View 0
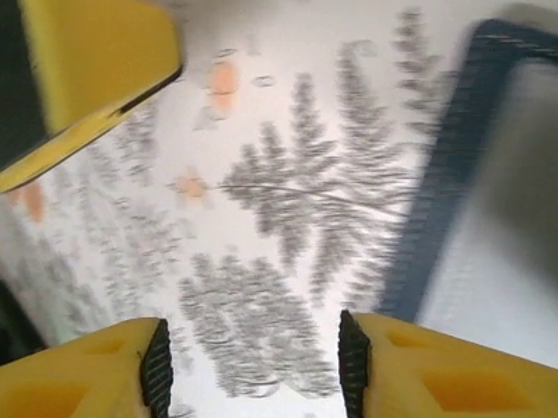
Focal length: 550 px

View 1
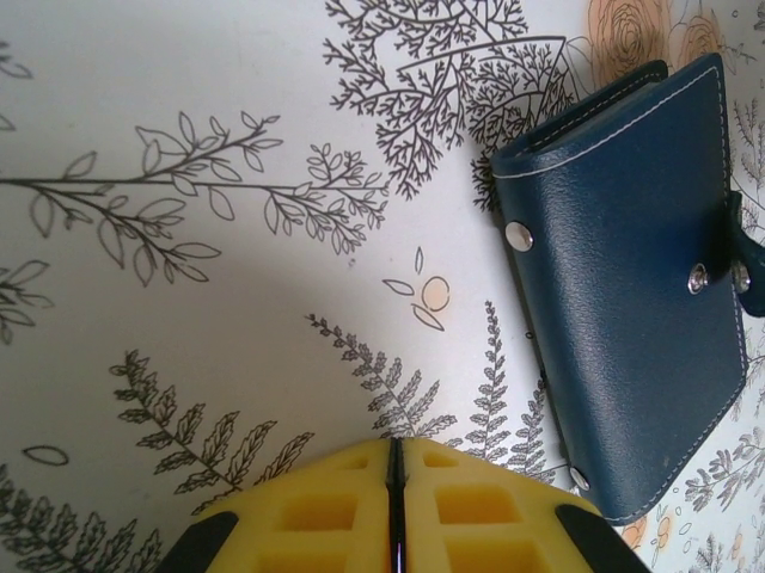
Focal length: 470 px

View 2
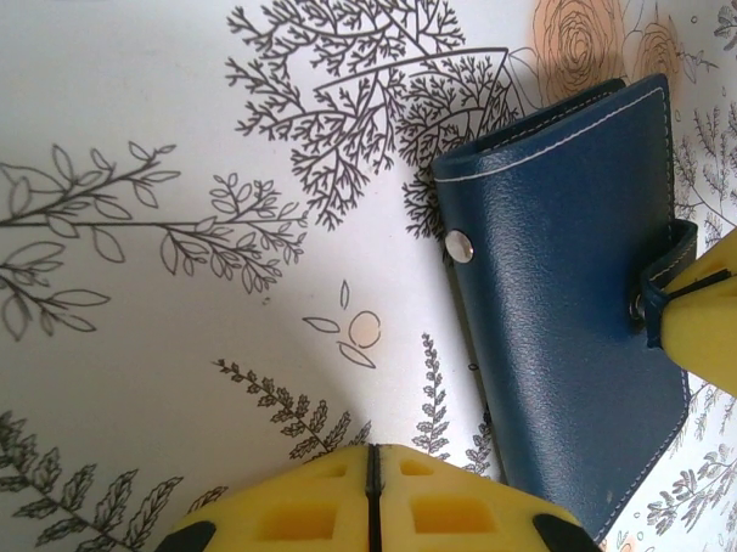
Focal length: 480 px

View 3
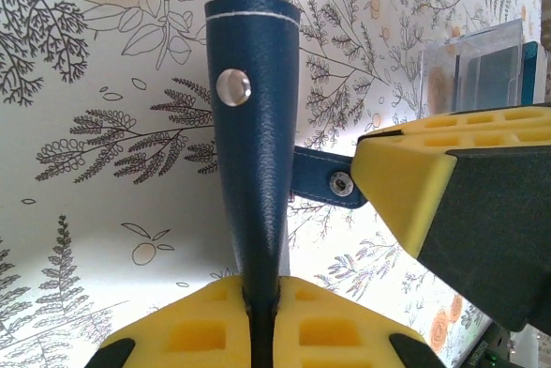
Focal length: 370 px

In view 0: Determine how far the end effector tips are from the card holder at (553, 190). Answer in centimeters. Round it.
7 cm
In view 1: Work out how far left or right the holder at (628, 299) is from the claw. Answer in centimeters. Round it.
5 cm right
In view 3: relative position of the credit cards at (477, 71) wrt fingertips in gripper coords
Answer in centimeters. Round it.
15 cm right; 2 cm up; 18 cm forward
